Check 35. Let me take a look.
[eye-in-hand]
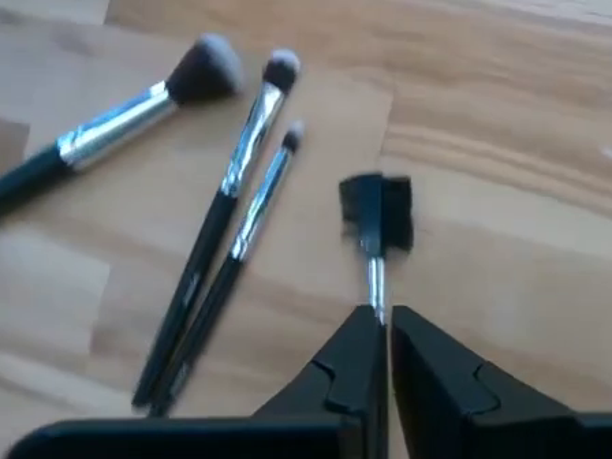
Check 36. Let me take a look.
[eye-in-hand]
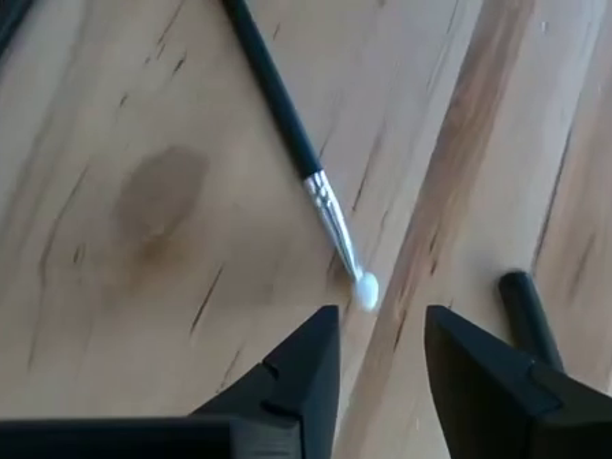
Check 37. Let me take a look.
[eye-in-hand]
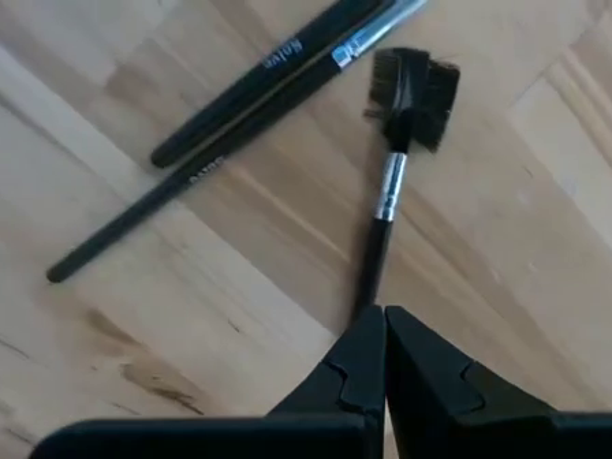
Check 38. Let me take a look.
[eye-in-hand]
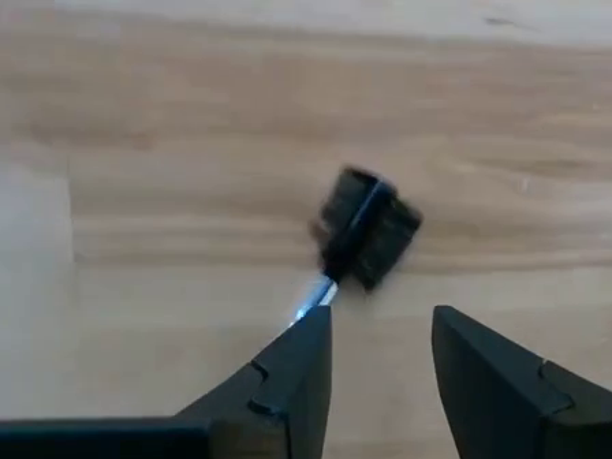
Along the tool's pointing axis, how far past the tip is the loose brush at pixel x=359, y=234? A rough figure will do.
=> 18 millimetres
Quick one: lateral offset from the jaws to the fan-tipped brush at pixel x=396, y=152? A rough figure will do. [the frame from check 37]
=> right 5 millimetres
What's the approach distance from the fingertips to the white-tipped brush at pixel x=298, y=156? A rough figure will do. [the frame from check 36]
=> 24 millimetres
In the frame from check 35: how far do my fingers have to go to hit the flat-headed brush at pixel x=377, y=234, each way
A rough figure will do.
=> left 1 millimetre; up 8 millimetres; forward 43 millimetres
